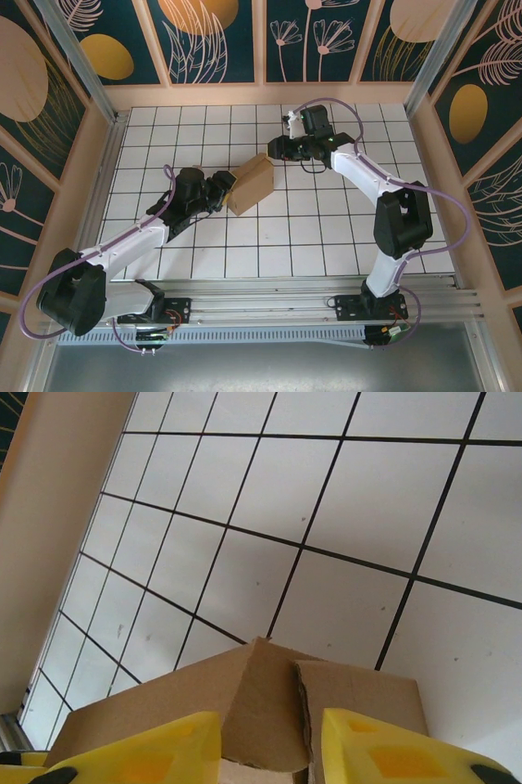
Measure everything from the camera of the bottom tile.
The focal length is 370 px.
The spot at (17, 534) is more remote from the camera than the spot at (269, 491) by 0.24m.
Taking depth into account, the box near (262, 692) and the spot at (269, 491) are 0.26m apart.
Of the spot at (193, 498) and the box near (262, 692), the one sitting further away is the spot at (193, 498).
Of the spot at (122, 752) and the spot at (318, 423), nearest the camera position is the spot at (122, 752).
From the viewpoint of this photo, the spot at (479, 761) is 0.06m away.
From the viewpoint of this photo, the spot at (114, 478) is 0.56m away.
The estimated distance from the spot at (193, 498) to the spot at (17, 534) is 0.36m.
